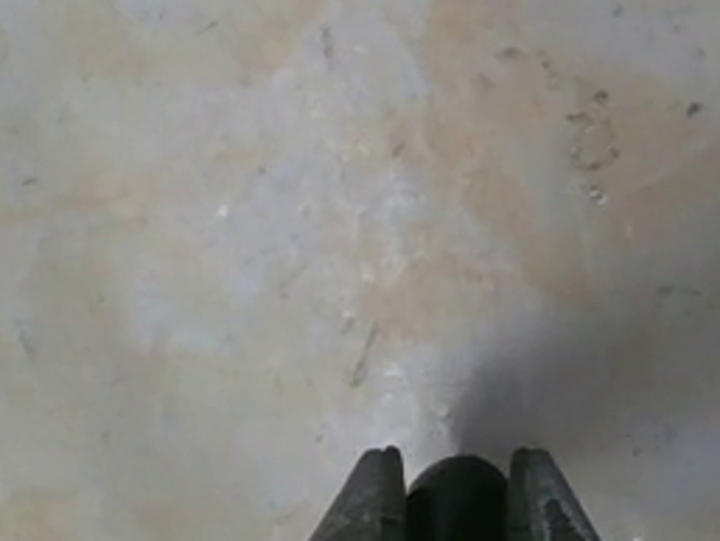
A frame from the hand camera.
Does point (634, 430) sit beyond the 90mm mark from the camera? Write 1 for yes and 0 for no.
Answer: 1
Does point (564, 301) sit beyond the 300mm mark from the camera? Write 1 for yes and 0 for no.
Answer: 0
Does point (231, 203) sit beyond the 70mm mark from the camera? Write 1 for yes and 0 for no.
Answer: 1
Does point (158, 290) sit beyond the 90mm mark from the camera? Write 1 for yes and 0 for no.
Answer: 1
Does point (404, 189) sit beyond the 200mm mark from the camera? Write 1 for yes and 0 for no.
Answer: 0
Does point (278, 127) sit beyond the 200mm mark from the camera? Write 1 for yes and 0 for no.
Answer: 0
